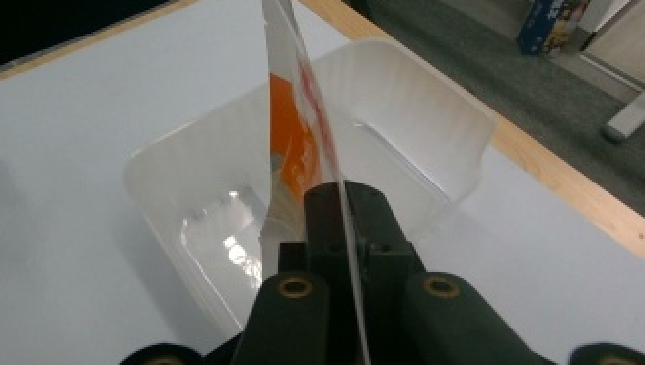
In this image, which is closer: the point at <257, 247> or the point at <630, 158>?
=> point at <257, 247>
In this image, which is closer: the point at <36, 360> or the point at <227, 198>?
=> point at <36, 360>
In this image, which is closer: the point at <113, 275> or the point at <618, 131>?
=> point at <113, 275>
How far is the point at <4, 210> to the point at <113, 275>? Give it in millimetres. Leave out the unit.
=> 116
